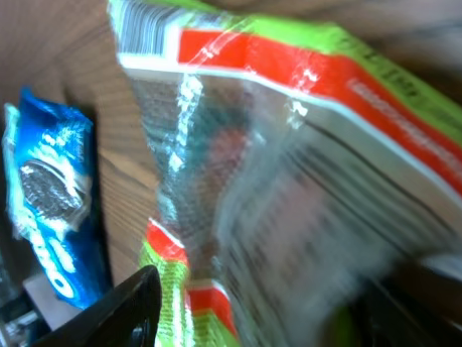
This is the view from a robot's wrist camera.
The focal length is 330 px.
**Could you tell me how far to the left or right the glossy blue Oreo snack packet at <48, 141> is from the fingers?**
13.1 cm to the left

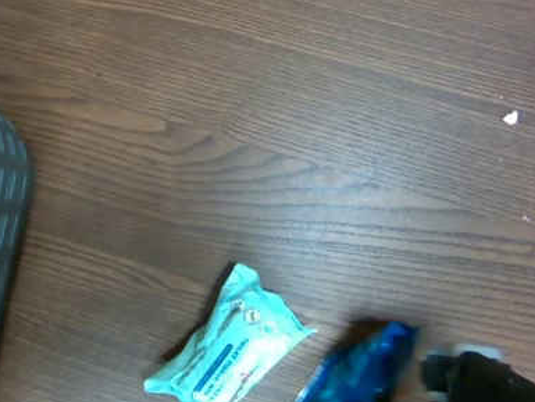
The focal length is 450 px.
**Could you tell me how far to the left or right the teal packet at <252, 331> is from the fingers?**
3.6 cm to the right

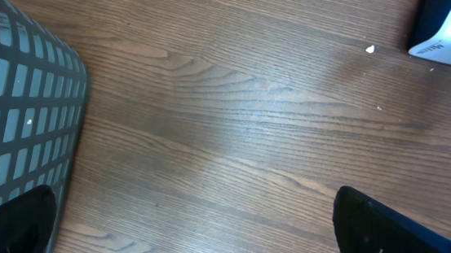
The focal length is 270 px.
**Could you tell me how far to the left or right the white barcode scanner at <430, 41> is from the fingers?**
29.7 cm to the right

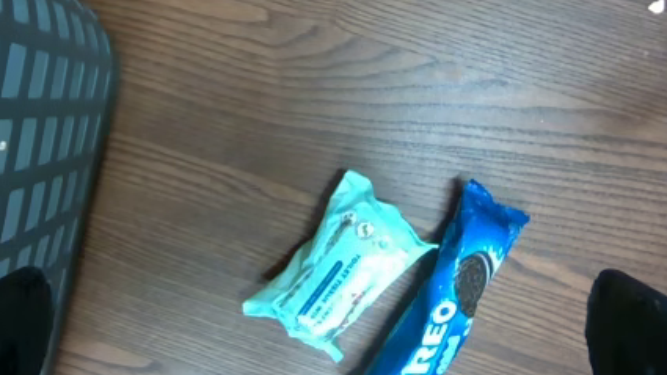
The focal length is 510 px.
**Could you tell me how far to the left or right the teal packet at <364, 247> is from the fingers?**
3.6 cm to the right

